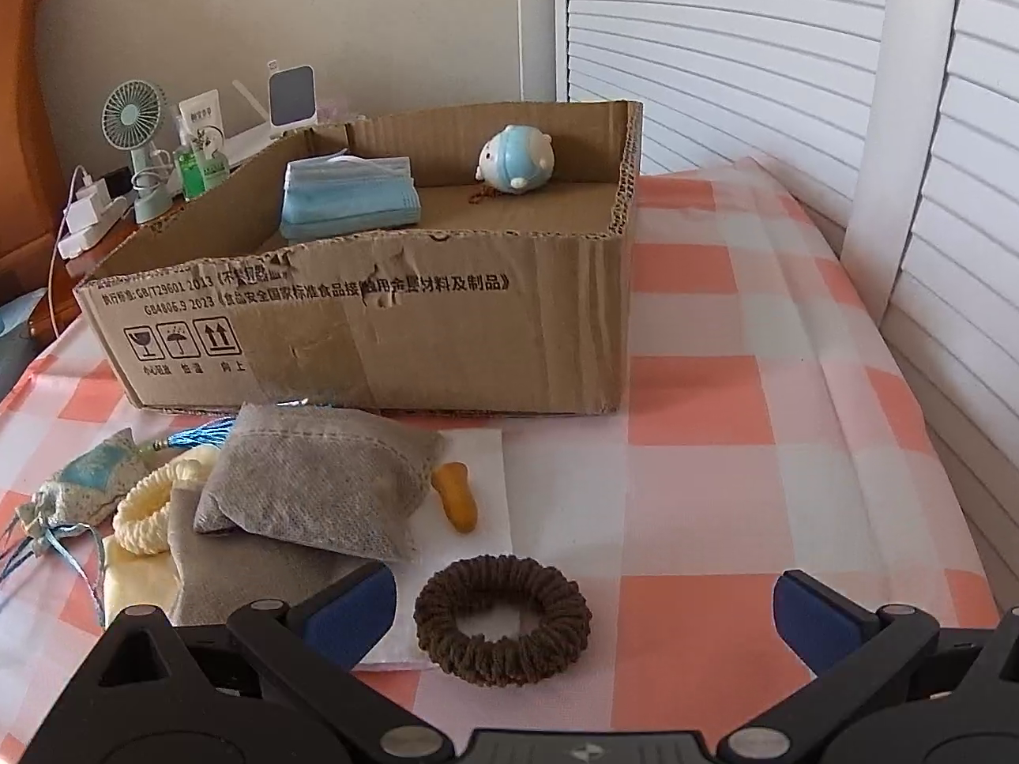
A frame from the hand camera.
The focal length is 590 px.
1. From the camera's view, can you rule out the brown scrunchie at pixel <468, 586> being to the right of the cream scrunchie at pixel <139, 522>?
no
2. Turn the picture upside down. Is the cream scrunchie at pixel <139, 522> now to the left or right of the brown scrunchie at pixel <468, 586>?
right
